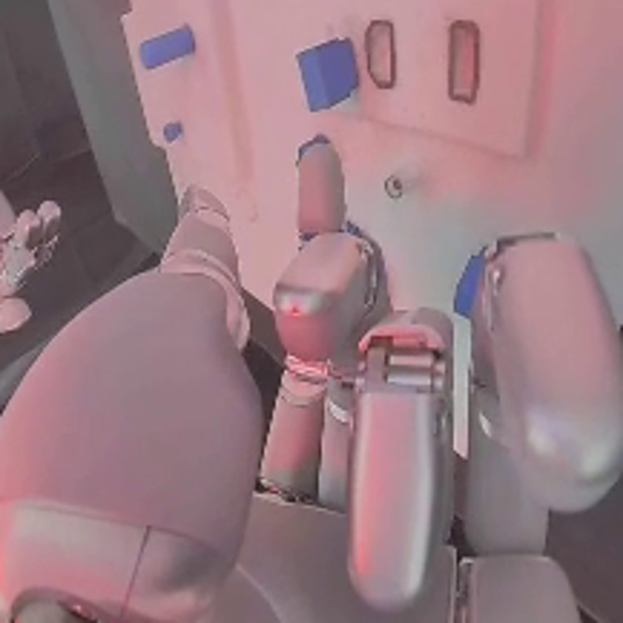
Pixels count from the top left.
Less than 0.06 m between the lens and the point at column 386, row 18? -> No
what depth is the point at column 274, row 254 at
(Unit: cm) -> 30.9 cm
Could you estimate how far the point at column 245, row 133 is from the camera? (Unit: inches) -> 10.3 in
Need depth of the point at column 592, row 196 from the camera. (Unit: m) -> 0.124 m
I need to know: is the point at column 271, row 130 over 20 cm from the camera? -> Yes
